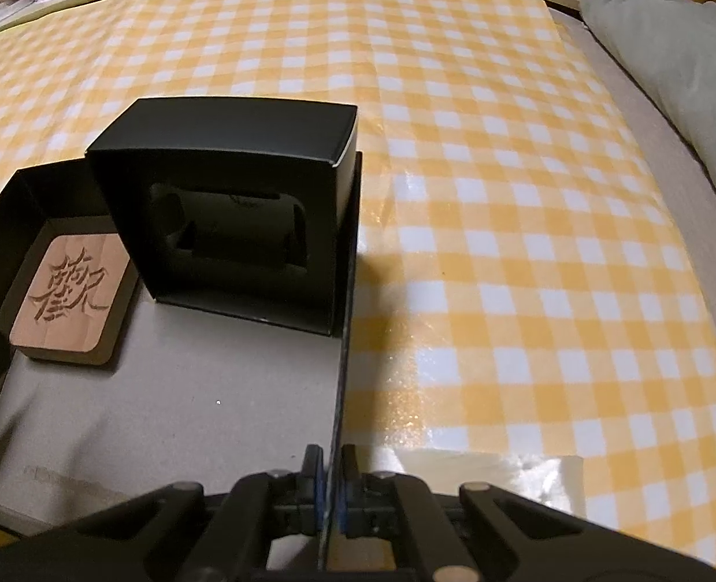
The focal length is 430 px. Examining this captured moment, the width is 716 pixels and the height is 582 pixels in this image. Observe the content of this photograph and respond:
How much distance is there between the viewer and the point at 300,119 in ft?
0.468

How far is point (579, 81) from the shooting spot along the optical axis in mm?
368

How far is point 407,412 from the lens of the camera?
0.607ft

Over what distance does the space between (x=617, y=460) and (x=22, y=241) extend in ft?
1.133

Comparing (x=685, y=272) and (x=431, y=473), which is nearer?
(x=431, y=473)

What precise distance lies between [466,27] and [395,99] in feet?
0.617

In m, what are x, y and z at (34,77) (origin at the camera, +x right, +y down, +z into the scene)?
(-0.346, -0.253, 0.330)

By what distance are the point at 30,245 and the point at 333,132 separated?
0.194 metres

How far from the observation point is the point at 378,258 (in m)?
0.231

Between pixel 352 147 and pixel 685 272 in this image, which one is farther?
pixel 685 272

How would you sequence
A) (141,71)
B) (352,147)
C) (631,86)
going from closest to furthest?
(352,147), (141,71), (631,86)

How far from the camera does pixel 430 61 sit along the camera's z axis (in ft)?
1.128

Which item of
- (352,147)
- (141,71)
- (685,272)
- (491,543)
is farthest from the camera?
(141,71)

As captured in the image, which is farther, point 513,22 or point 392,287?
point 513,22

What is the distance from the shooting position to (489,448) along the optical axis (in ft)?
0.581

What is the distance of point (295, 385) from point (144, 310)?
93 millimetres

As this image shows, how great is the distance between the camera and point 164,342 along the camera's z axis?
0.644ft

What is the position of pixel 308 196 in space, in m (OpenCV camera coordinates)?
(-0.016, -0.032, 0.142)

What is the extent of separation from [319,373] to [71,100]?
34.6 cm

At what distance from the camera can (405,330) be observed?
20.8cm

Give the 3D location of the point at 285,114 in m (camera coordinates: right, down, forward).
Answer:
(-0.025, -0.064, 0.144)

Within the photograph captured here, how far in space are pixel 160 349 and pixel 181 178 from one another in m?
0.092

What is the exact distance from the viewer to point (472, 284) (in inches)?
8.90
